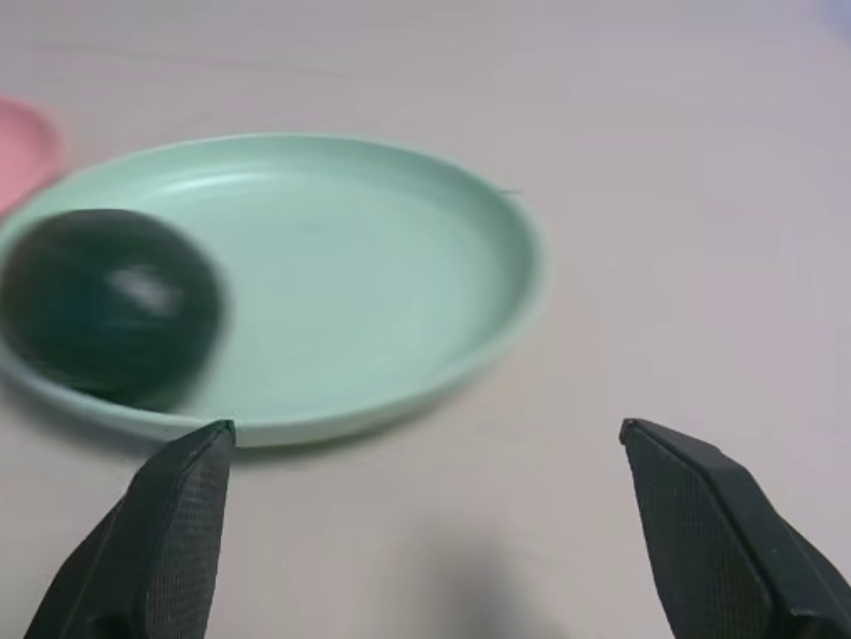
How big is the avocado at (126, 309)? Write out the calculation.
True size ≈ 5.5 cm
Edges: (7, 260), (212, 345)
Size in the image = √((212 - 7)² + (345 - 260)²) = 222 px
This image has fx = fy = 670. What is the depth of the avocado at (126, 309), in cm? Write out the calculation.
Distance = focal length · true size / size in the image = 670 · 5.5 / 222 = 16.6 cm
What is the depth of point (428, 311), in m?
0.23
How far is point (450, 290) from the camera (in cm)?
23.5
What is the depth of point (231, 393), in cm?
20.0
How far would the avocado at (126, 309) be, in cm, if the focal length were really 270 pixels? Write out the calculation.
Distance = focal length · true size / size in the image = 270 · 5.5 / 222 = 6.7 cm
